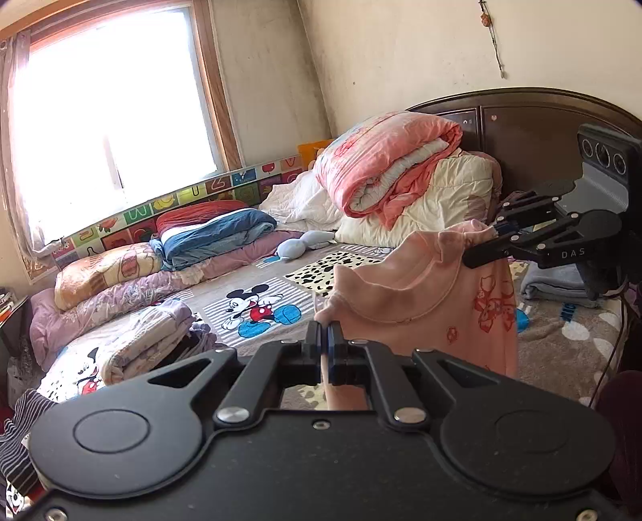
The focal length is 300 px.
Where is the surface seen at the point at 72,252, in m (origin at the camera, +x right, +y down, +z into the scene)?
(-1.373, -0.035, 1.207)

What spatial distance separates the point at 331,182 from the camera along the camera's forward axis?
1.181m

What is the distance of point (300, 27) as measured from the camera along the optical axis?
1723mm

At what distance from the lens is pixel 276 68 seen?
1.731 metres

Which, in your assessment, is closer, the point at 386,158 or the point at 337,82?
the point at 386,158

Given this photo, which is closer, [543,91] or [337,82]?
[543,91]

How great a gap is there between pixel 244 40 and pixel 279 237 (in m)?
1.405

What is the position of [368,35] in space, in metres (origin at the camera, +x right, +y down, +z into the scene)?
(0.267, -1.303, 1.365)

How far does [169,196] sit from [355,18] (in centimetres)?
153.3

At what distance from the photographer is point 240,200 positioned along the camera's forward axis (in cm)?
176.0

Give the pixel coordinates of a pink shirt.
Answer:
(425, 297)

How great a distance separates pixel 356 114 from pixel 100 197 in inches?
65.82

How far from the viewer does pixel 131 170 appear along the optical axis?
1.466m

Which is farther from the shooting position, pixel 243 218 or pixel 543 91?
pixel 243 218

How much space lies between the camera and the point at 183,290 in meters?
1.179

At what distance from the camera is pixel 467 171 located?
96.2 cm

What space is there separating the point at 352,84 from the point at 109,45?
164.6 centimetres

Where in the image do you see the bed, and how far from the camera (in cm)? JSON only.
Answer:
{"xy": [281, 289], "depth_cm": 99.3}

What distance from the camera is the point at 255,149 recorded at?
5.873 ft
